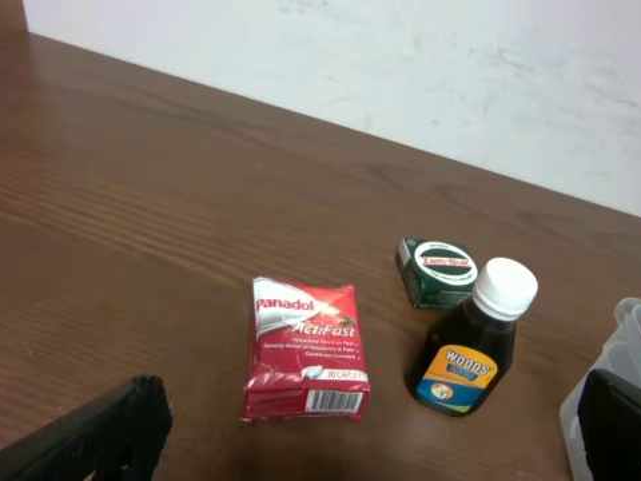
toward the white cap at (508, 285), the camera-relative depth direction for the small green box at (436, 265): closer
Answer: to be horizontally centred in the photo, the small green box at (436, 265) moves left.
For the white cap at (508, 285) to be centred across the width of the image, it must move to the left.
